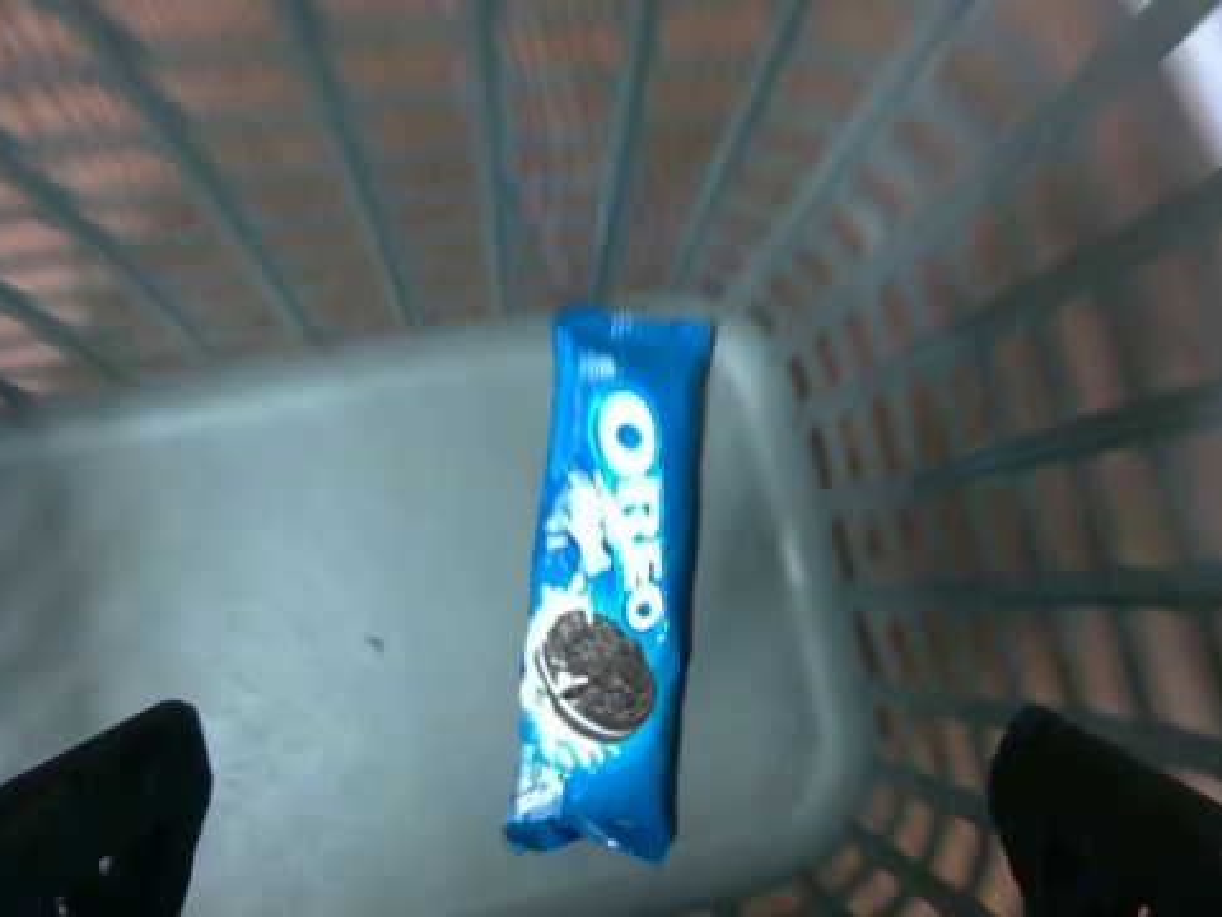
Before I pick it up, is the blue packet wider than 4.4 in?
no
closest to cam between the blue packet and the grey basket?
the grey basket
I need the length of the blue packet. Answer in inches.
8.0 in
